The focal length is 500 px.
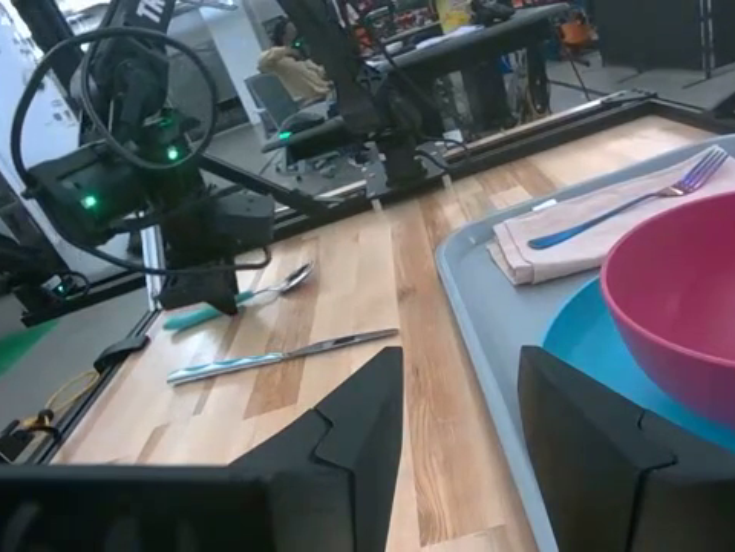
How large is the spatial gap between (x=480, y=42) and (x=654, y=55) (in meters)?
3.305

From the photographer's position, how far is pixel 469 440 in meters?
0.294

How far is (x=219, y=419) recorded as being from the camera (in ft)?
1.351

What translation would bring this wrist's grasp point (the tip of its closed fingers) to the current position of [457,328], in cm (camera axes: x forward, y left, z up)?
(29.2, -5.3, -2.4)

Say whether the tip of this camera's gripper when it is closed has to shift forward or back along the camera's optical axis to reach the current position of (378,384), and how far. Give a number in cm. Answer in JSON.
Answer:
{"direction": "back", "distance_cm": 2.3}

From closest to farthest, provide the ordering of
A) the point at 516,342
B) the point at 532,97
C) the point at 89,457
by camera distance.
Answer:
the point at 516,342, the point at 89,457, the point at 532,97

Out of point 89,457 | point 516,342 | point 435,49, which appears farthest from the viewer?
point 435,49

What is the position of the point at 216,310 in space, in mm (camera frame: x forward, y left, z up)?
(612, 179, -41)

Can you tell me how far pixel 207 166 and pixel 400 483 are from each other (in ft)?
1.936

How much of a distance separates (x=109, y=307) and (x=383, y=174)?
457 mm

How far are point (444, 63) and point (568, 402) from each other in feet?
4.010

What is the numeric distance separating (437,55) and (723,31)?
3.272m

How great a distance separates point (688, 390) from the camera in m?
0.184

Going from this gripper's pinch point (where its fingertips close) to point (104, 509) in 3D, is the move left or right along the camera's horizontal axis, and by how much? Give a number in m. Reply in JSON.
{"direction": "left", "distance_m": 0.040}

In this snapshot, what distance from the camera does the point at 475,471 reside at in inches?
10.78

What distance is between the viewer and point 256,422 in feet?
1.284

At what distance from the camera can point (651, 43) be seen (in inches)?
140.63

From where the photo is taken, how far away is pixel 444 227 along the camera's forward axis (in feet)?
1.930

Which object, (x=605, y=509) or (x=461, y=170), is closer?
(x=605, y=509)

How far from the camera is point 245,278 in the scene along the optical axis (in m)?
0.672

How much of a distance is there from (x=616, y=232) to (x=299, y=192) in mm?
488

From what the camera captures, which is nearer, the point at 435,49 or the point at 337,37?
the point at 337,37

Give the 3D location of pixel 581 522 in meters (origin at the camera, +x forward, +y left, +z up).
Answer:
(0.072, -0.033, -0.037)

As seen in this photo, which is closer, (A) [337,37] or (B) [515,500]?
(B) [515,500]

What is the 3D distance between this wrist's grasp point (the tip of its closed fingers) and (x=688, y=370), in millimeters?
122

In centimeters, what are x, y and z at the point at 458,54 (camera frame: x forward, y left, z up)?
(116.1, -21.8, 52.6)

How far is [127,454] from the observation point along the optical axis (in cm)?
41.7
